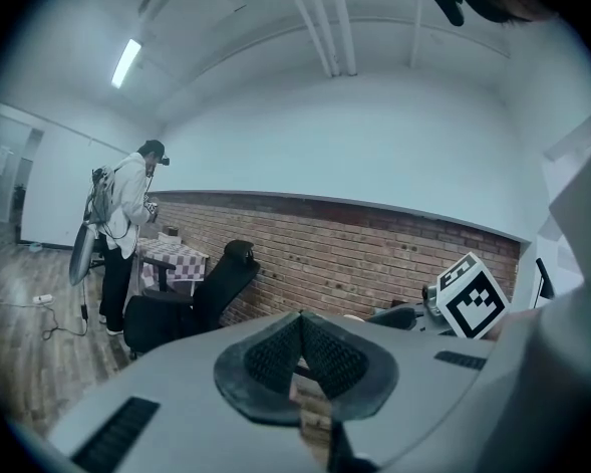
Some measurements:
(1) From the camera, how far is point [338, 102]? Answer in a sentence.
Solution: Point [338, 102] has a depth from the camera of 1.010m.
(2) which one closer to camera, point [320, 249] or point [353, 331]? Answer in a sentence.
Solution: Of point [353, 331] and point [320, 249], the one nearer the lens is point [353, 331].
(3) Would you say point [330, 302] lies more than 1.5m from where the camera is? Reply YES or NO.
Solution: NO.
